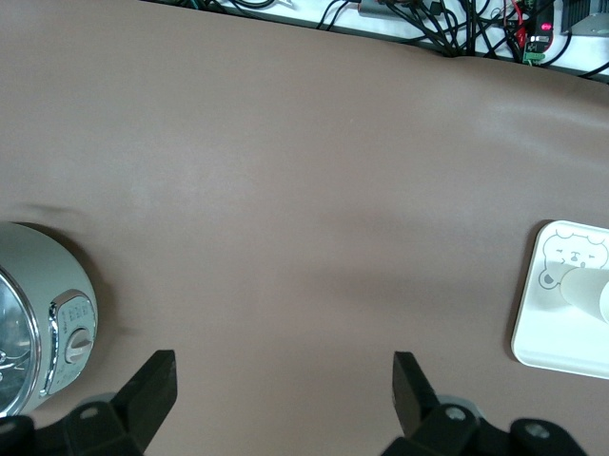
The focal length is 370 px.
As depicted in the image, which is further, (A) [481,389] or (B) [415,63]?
(A) [481,389]

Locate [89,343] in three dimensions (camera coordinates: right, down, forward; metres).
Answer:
(-0.268, 0.137, 0.450)

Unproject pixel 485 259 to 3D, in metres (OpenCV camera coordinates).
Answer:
(0.262, 0.041, 0.540)

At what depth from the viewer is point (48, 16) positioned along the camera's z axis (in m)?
0.48

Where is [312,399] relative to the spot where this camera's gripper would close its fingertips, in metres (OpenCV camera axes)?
(0.018, 0.186, 0.379)

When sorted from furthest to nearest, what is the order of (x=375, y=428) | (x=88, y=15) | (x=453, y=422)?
(x=375, y=428) > (x=88, y=15) > (x=453, y=422)

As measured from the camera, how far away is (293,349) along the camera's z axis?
1.758 feet

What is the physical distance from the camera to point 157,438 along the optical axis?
537mm

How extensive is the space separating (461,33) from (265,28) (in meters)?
0.27

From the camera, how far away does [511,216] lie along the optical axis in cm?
53.6

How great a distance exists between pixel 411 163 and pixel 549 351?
0.35 m

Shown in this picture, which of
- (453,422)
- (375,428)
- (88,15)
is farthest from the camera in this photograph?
(375,428)

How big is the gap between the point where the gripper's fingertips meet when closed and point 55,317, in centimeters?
36.2

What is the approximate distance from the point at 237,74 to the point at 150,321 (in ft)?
1.20

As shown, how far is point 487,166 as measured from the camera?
52.8cm

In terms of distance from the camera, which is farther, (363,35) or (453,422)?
(363,35)

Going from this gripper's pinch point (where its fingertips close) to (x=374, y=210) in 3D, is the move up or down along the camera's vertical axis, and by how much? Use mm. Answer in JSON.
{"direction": "up", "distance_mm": 93}

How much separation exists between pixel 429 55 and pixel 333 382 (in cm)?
48.8

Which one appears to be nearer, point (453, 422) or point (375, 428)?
point (453, 422)

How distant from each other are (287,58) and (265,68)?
0.03 metres

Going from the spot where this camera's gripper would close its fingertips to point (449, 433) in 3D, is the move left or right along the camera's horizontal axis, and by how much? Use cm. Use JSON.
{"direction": "right", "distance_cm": 4.7}

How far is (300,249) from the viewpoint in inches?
20.65

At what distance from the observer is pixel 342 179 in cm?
51.9

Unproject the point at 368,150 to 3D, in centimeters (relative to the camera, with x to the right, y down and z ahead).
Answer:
(8.6, -11.5, 51.8)

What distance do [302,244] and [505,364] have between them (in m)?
0.36

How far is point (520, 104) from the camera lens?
52.3cm

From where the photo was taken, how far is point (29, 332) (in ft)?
1.25
